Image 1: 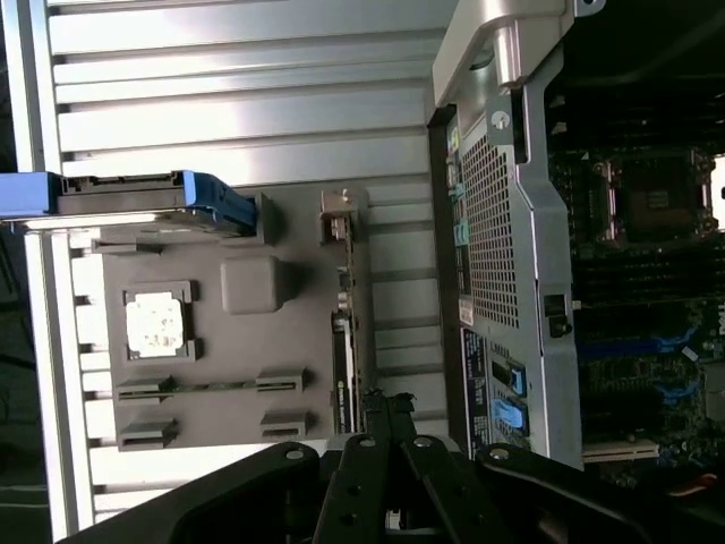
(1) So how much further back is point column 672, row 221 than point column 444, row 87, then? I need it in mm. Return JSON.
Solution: {"estimate_mm": 66}
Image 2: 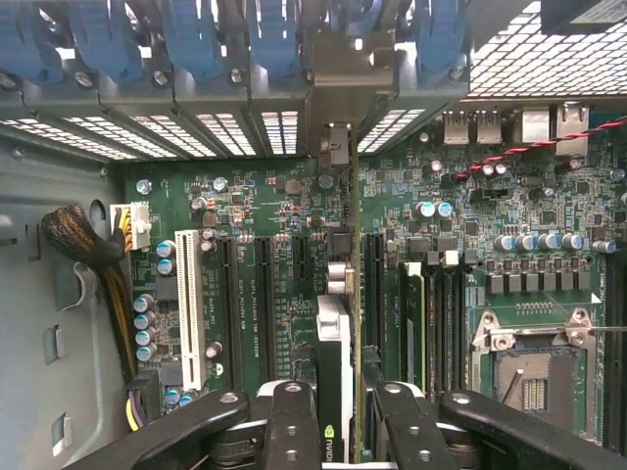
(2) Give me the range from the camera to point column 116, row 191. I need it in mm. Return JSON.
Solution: {"estimate_mm": 212}
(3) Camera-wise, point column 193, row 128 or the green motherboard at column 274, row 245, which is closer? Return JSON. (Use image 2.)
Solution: {"estimate": "point column 193, row 128"}
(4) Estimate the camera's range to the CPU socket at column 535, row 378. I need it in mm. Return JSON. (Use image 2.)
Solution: {"estimate_mm": 226}
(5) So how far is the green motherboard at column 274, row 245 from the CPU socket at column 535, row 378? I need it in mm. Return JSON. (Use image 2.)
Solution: {"estimate_mm": 173}
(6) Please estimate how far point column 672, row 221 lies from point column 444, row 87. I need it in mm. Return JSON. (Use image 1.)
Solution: {"estimate_mm": 220}
